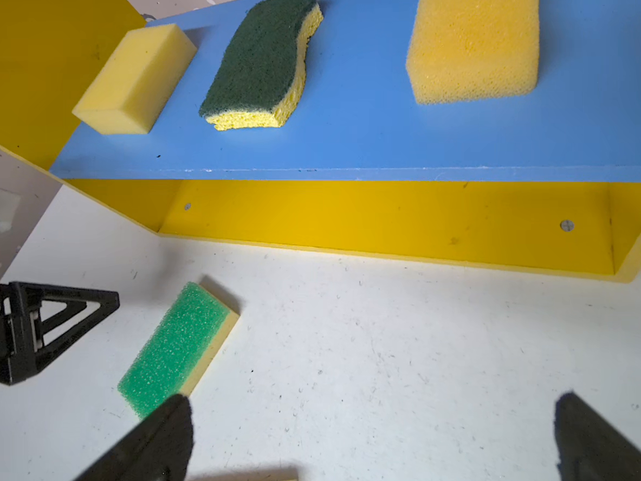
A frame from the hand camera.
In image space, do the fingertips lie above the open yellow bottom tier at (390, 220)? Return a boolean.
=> False.
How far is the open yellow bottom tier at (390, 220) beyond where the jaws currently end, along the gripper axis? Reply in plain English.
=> Looking down the gripper's axis, the fingertips are behind the open yellow bottom tier at (390, 220) by 24.4 cm.
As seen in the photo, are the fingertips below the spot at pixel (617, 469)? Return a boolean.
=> False.
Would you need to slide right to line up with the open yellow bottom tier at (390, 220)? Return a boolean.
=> True
